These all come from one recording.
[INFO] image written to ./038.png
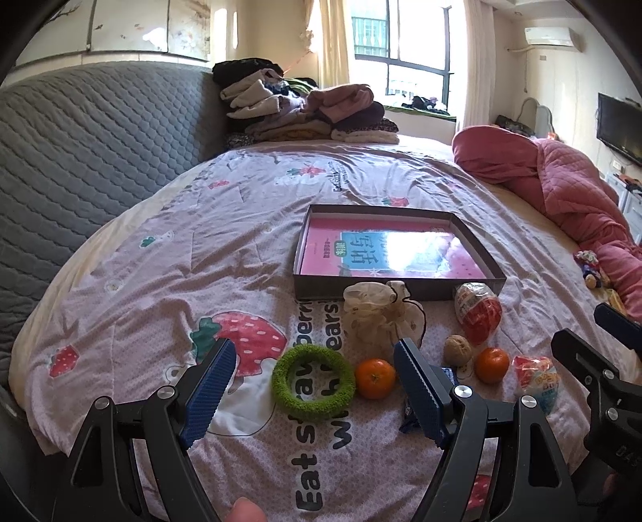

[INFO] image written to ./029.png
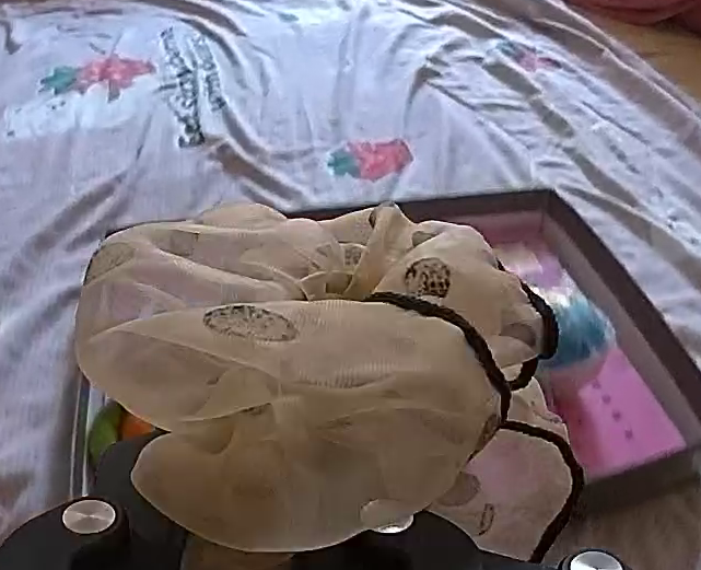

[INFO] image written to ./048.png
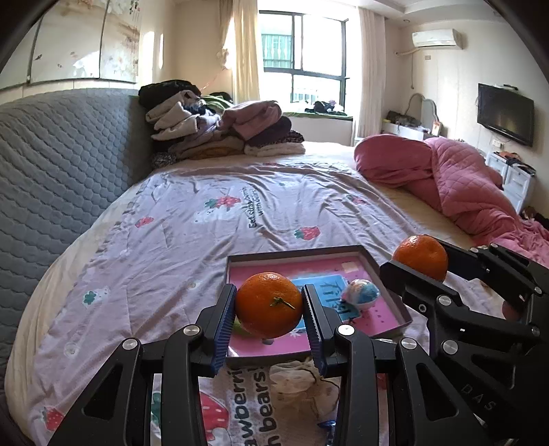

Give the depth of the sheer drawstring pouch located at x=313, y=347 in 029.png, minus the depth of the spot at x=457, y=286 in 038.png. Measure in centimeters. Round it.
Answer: -20
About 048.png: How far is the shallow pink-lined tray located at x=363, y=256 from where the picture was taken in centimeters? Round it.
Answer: 45
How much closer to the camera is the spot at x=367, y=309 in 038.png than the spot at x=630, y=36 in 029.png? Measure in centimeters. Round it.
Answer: 56
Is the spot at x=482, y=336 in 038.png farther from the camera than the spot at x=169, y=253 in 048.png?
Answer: No.
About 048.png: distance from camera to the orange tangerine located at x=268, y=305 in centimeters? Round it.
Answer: 10
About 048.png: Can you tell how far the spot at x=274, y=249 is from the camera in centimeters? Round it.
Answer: 50
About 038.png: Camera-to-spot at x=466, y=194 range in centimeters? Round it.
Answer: 62
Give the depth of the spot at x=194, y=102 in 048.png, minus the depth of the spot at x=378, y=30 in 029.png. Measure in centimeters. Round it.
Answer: 45
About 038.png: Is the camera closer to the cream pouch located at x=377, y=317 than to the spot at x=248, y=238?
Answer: Yes.
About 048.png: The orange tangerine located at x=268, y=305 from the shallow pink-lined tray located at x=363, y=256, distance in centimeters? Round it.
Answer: 41
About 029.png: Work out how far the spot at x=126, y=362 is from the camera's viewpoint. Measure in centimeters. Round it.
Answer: 8
